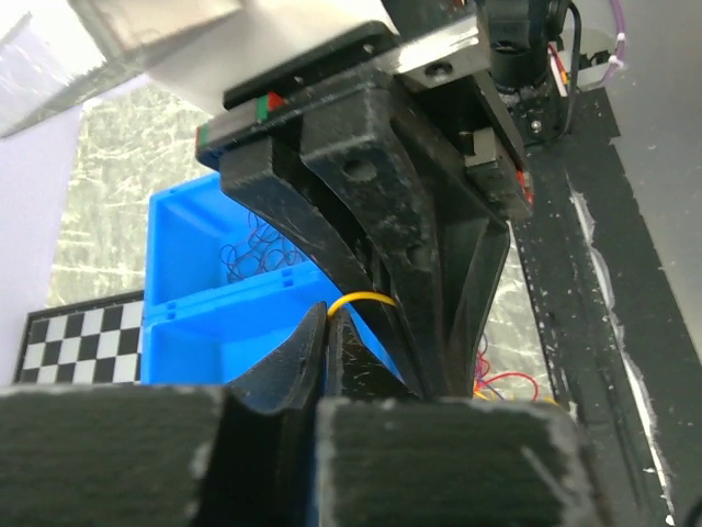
From the camera's viewpoint, the closer of the spot at (387,172) and the spot at (675,474) is the spot at (387,172).
The photo places the spot at (568,332) at a depth of 40cm.
Comparing the spot at (600,396) with the spot at (317,152), the object at greater depth is the spot at (600,396).
